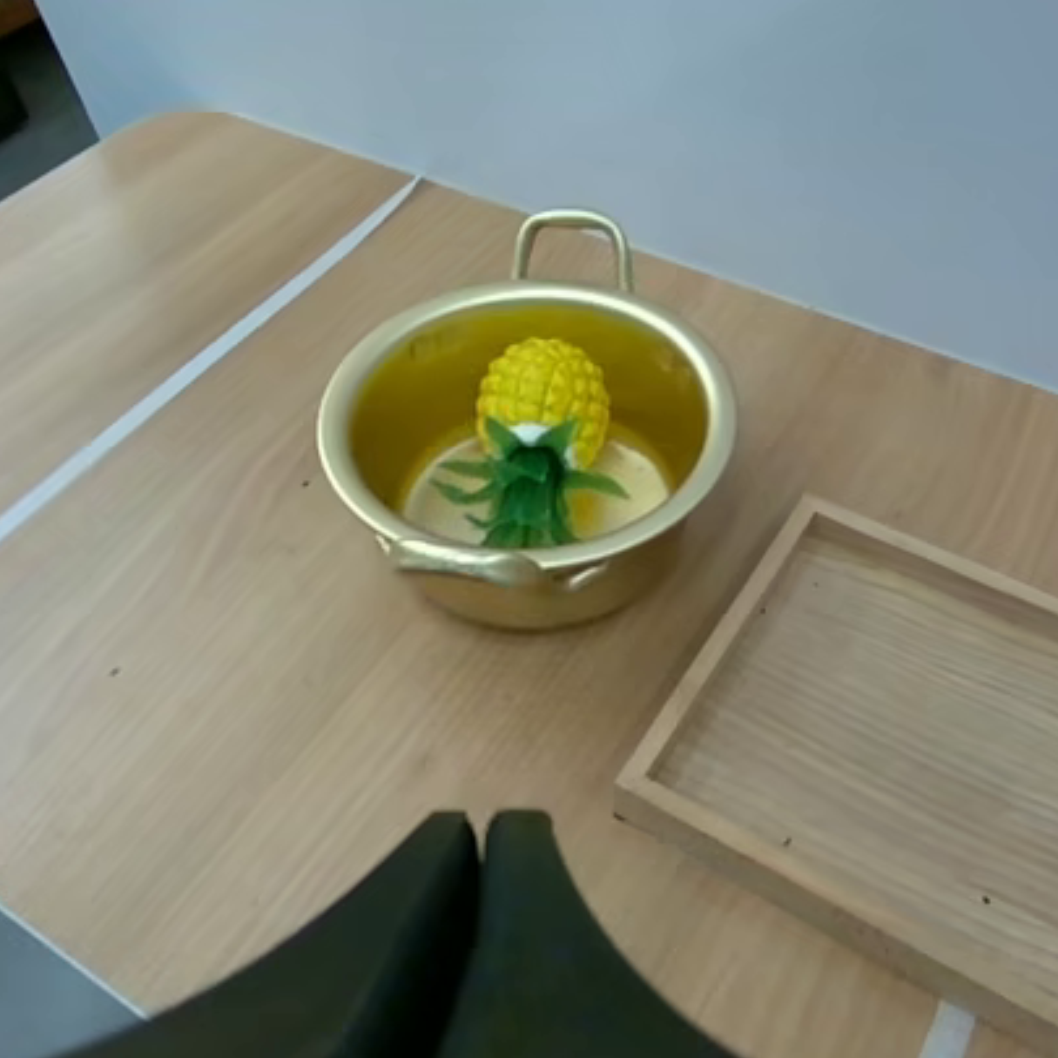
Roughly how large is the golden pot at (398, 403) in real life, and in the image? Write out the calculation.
Physical span ≈ 15.9 cm
Opposite edges: (432, 301), (649, 583)
Span in the image = √((649 - 432)² + (583 - 301)²) = 356 px
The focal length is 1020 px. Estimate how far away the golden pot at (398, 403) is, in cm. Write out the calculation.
Distance = focal length × physical span / span in the image = 1020 × 15.9 / 356 = 45.6 cm
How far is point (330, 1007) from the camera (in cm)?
6.9
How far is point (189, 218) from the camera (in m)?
0.612
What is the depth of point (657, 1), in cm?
47.2
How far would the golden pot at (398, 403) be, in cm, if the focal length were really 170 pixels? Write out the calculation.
Distance = focal length × physical span / span in the image = 170 × 15.9 / 356 = 7.6 cm
